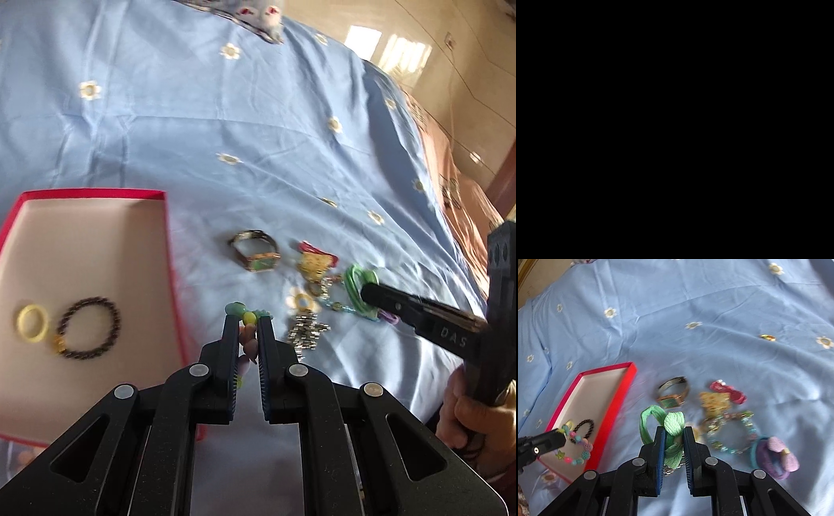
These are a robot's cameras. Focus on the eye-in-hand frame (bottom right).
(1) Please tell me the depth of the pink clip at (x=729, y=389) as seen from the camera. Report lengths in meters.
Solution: Roughly 0.226 m.
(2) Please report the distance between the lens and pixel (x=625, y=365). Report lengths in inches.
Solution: 14.4 in from the camera.
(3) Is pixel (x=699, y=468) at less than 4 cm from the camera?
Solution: No
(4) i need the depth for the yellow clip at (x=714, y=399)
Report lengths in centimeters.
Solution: 21.2 cm from the camera.
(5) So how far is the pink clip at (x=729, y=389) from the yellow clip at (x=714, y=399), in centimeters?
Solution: Just about 3.3 cm.
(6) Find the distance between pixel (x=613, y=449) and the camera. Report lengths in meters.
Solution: Roughly 0.232 m.
